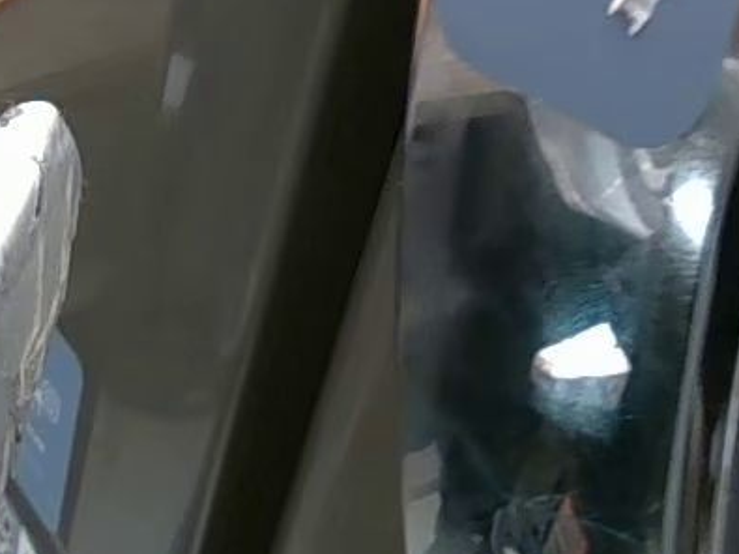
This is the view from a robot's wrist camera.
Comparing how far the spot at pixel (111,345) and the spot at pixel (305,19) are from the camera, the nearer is the spot at pixel (305,19).
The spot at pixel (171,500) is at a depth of 0.430 m.
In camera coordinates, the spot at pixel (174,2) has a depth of 0.321 m.
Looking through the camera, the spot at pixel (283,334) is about 0.379 m away.
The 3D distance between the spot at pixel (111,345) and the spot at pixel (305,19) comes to 0.141 m.
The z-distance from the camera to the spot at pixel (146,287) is 0.381 m.
